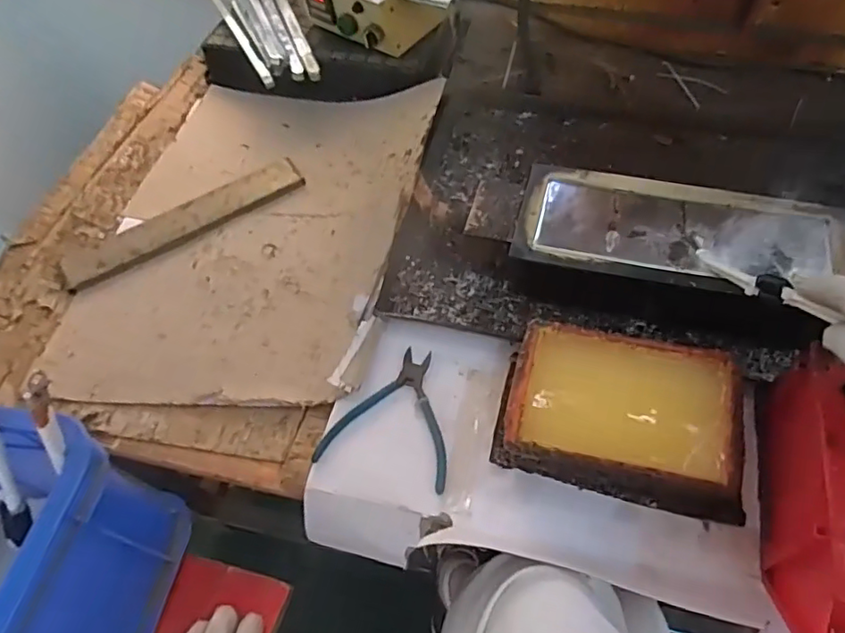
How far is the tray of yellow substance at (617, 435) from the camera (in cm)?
54.5
